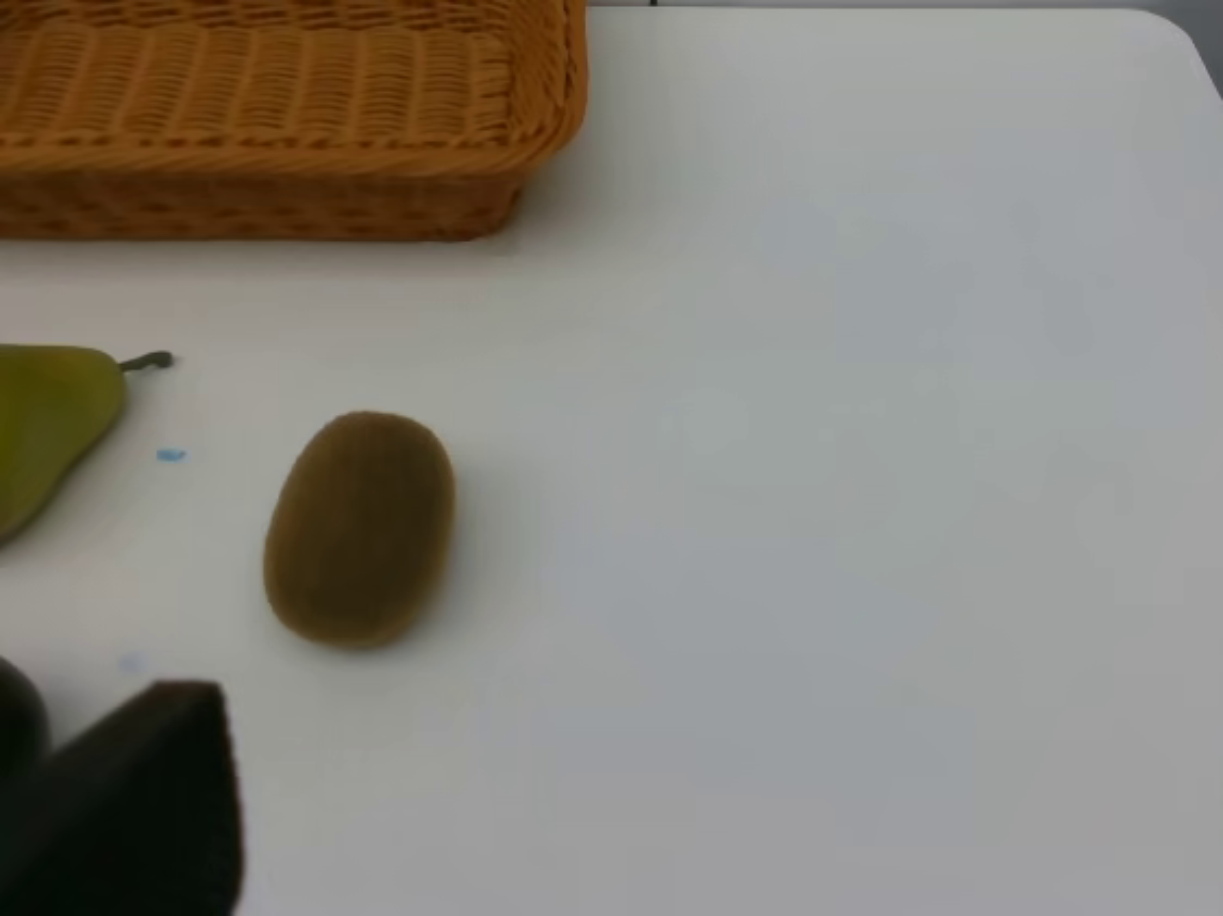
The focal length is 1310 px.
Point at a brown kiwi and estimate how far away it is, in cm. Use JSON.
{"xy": [364, 512], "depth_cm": 41.7}
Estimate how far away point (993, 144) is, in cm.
61.6
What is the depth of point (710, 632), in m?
0.43
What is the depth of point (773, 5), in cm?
68.9
